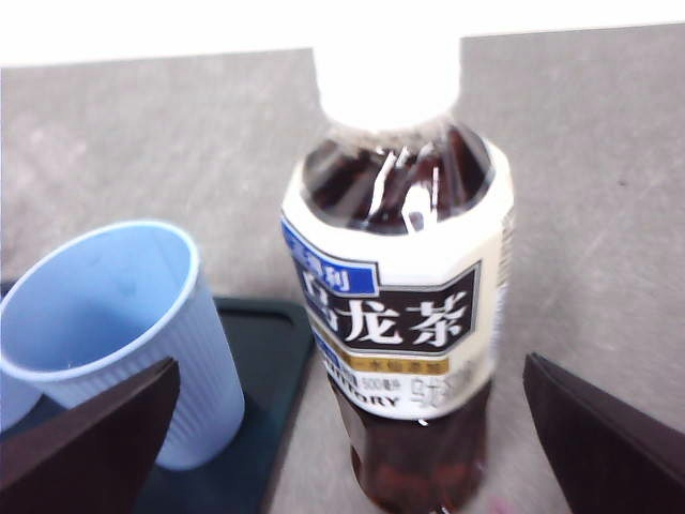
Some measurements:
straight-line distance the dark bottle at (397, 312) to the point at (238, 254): 10 inches
